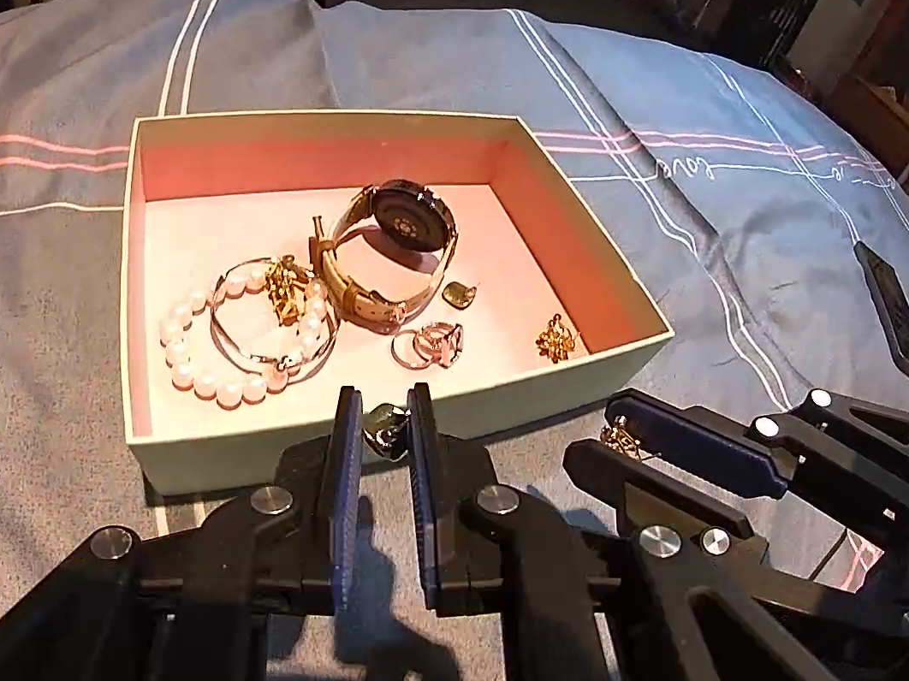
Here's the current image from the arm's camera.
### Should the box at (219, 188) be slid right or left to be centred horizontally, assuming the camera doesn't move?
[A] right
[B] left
[A] right

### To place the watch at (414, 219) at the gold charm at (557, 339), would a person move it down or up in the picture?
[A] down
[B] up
[A] down

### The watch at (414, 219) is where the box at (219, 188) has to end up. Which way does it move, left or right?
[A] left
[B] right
[B] right

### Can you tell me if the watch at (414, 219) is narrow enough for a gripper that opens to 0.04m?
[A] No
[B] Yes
[A] No

